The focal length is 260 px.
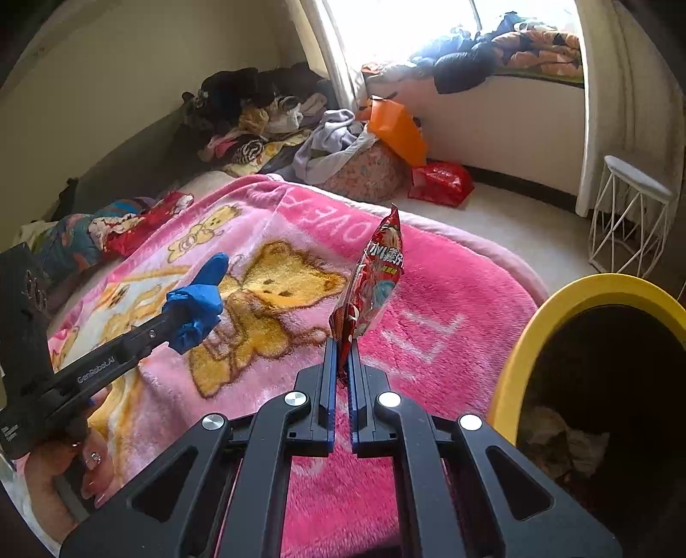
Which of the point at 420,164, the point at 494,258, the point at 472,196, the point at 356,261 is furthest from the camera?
the point at 420,164

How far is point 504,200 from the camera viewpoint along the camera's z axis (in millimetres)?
1129

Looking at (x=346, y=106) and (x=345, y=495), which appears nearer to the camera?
(x=345, y=495)

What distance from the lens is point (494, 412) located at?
0.114 meters

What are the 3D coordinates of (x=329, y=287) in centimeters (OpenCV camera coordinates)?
(-1.3, 0.6, 27.4)

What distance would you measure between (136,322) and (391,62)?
1868 millimetres

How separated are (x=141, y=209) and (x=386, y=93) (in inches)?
64.93

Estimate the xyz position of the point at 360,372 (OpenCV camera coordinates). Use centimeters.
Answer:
(0.7, 3.4, 9.4)

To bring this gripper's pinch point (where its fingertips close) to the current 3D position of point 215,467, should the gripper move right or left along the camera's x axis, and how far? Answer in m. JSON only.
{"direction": "left", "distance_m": 0.033}

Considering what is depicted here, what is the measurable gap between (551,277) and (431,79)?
1165mm

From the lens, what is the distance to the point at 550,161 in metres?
0.863

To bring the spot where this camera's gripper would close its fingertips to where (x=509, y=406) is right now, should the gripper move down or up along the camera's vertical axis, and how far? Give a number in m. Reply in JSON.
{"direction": "down", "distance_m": 0.033}

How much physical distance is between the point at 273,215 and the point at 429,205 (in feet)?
3.575

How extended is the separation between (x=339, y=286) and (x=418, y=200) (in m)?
1.227

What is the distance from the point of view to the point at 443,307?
0.690ft

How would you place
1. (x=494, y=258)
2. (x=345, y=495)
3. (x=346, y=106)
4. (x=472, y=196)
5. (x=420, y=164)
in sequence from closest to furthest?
(x=345, y=495), (x=494, y=258), (x=472, y=196), (x=420, y=164), (x=346, y=106)

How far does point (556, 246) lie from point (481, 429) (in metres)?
1.161

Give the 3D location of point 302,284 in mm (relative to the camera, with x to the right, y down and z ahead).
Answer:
(-43, 2, 292)

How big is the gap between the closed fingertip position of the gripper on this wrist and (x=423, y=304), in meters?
0.117

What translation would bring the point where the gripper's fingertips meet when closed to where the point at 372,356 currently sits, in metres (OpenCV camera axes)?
(0.023, 0.021, 0.067)

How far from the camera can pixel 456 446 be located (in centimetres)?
6.1

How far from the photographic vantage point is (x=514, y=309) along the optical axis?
195 millimetres

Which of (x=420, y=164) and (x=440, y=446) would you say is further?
(x=420, y=164)

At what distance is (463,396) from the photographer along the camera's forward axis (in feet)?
0.513

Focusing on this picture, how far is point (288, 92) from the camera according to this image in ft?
4.472

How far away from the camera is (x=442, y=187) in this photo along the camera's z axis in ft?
3.990
